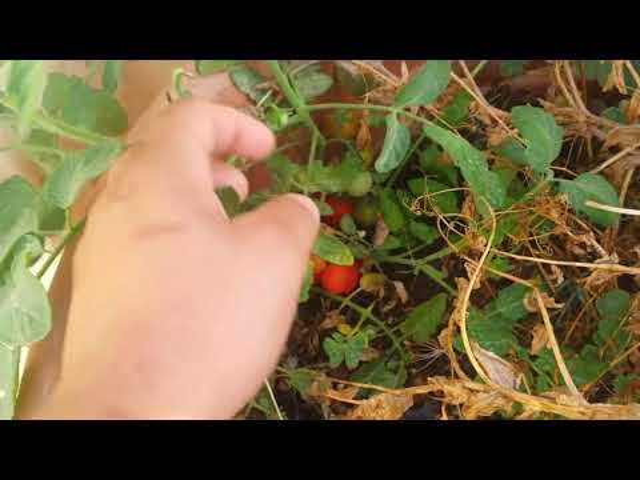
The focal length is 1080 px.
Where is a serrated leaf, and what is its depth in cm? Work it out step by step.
Location: (470, 164)
Opposite edges: (432, 124), (503, 203)
Apparent span = sqrt((503 - 432)^2 + (203 - 124)^2) = 106 px
Actual span: about 5.9 cm
Distance = focal length * actual span / apparent span = 1080 * 5.9 / 106 = 60.1 cm
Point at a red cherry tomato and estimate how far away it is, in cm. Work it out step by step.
Location: (340, 279)
Opposite edges: (320, 282), (359, 275)
Apparent span = sqrt((359 - 320)^2 + (282 - 275)^2) = 40 px
Actual span: about 2.6 cm
Distance = focal length * actual span / apparent span = 1080 * 2.6 / 40 = 70.2 cm
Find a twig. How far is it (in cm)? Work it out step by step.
Location: (468, 298)
Opposite edges: (480, 378), (486, 200)
Apparent span = sqrt((486 - 480)^2 + (378 - 200)^2) = 178 px
Actual span: about 10.0 cm
Distance = focal length * actual span / apparent span = 1080 * 10.0 / 178 = 60.7 cm
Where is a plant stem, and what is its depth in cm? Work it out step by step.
Location: (370, 315)
Opposite edges: (312, 288), (406, 355)
Apparent span = sqrt((406 - 312)^2 + (355 - 288)^2) = 115 px
Actual span: about 7.4 cm
Distance = focal length * actual span / apparent span = 1080 * 7.4 / 115 = 69.5 cm
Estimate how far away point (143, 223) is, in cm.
50.7
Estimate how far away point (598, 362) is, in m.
0.66
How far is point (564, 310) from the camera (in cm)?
70.5
